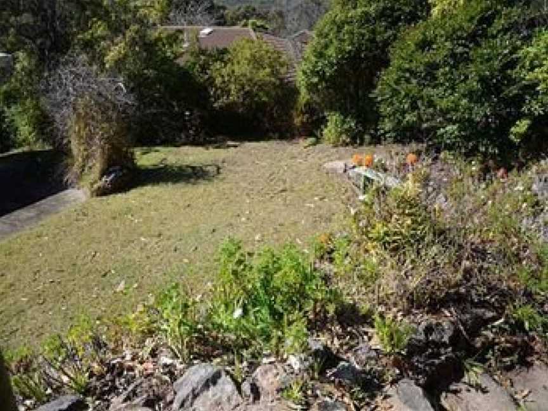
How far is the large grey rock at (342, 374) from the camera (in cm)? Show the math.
Edge pixels: (329, 370), (361, 381)
Actual span: about 17.8 cm
Apparent span = sqrt((361 - 329)^2 + (381 - 370)^2) = 34 px
Focal length: about 560 px
Depth = focal length * actual span / apparent span = 560 * 17.8 / 34 = 293.2 cm
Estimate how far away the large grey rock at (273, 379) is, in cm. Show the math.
Edge pixels: (251, 378), (291, 378)
Actual span: about 20.5 cm
Apparent span = 291 - 251 = 40 px
Depth = focal length * actual span / apparent span = 560 * 20.5 / 40 = 287.0 cm
